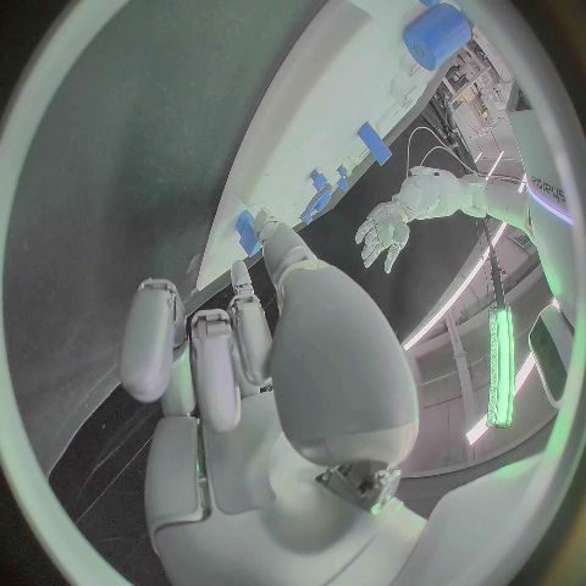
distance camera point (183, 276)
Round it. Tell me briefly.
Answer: The photo places point (183, 276) at a depth of 0.13 metres.
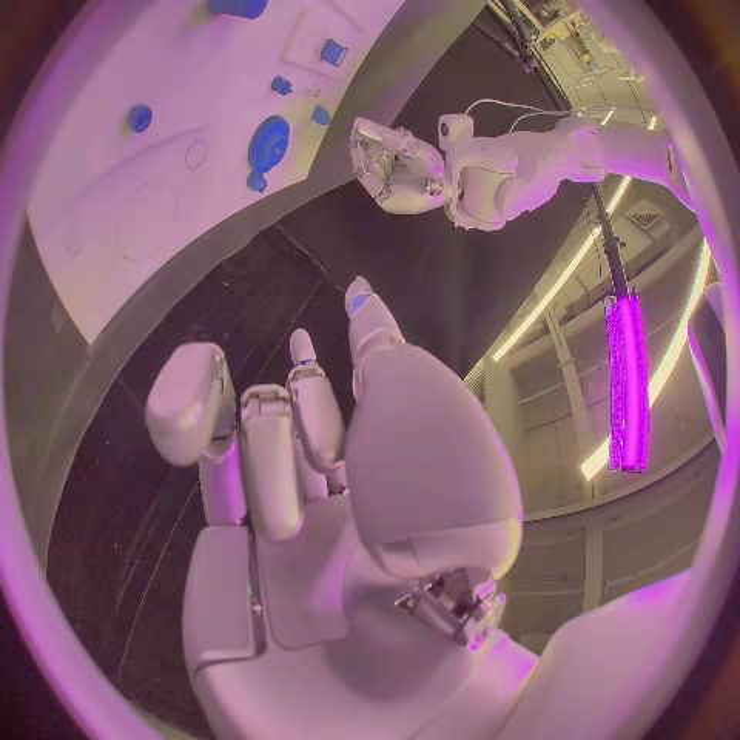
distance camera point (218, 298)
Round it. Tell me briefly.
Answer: The photo places point (218, 298) at a depth of 0.62 metres.
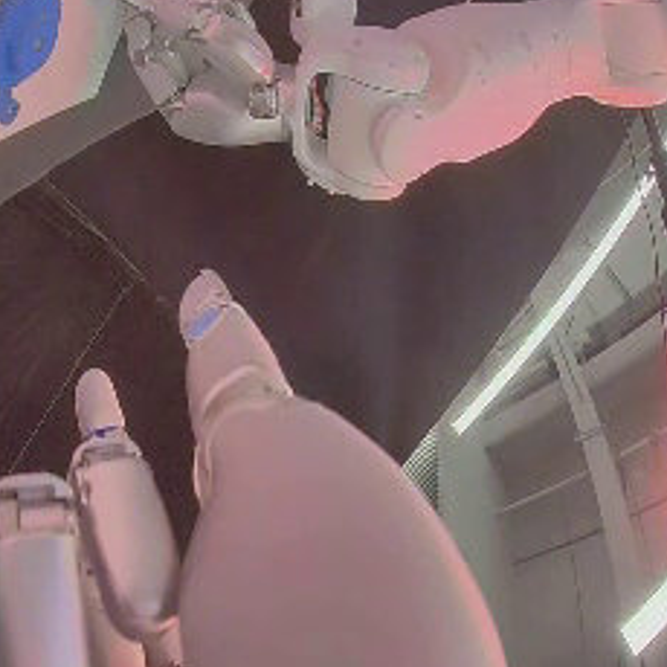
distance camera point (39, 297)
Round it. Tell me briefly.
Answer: The photo places point (39, 297) at a depth of 0.63 metres.
